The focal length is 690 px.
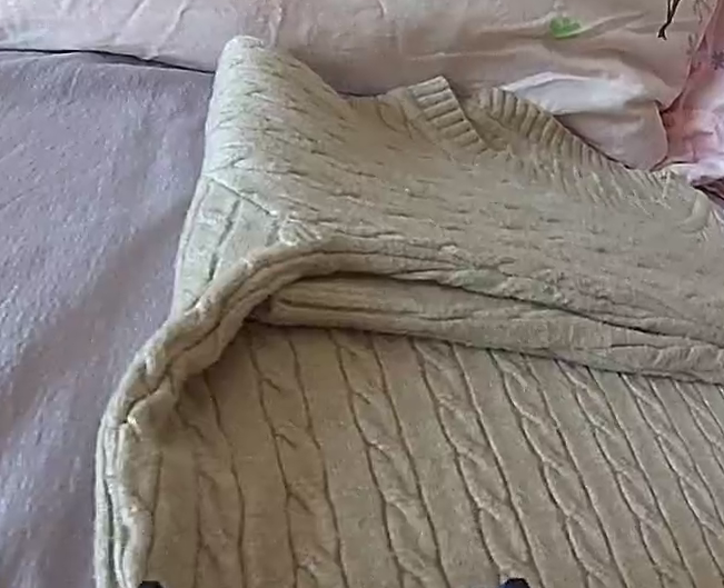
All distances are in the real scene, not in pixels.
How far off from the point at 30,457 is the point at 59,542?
0.086ft

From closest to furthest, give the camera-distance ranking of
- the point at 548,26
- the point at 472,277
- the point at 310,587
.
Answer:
the point at 310,587, the point at 472,277, the point at 548,26

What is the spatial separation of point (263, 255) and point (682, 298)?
0.190 metres

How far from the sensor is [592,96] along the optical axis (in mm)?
408

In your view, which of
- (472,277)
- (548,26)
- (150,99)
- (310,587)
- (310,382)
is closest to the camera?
(310,587)

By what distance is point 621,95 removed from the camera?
40.8 cm

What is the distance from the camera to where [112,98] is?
0.316 metres

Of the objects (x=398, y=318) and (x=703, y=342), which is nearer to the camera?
(x=398, y=318)

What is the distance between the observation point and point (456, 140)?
377 mm

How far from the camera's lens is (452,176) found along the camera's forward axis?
0.334m

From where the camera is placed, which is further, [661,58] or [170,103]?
[661,58]

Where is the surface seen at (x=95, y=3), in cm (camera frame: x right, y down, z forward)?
(-13.9, -16.3, 32.6)

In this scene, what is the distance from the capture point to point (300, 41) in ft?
1.165

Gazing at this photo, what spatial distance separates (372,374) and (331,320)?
0.069ft

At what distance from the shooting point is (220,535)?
0.143 meters

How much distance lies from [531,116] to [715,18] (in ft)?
0.719

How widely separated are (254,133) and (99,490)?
0.155 meters

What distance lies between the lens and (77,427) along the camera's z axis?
16.4 centimetres

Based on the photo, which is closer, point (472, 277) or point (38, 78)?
point (472, 277)

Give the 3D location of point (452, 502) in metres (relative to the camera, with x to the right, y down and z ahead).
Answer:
(0.024, 0.054, 0.173)

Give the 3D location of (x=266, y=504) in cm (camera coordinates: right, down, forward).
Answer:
(-2.3, 4.9, 15.5)

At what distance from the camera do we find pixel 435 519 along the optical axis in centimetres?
16.7
